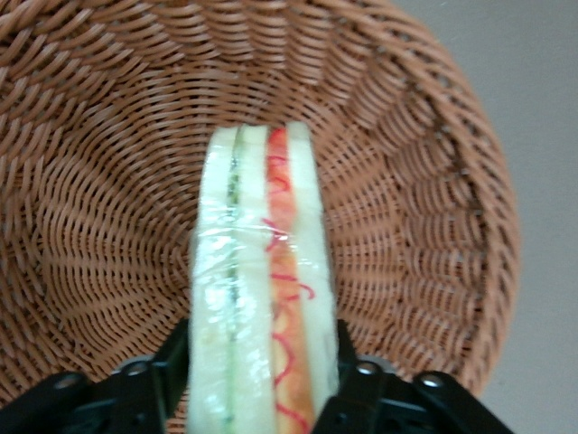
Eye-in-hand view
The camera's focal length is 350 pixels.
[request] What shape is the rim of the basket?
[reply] Round.
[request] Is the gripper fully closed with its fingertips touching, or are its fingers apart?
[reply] Open, with its fingers apart.
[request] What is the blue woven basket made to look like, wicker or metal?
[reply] Wicker, but it's brown, not blue.
[request] Based on the wrist camera image, which vertical direction must the end effector shift to point directly at the sandwich at [263, 272]? Format: JSON
[reply] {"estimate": "up"}
[request] What's the depth to the sandwich at [263, 272], in cm? Format: JSON
[reply] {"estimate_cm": 12.9}
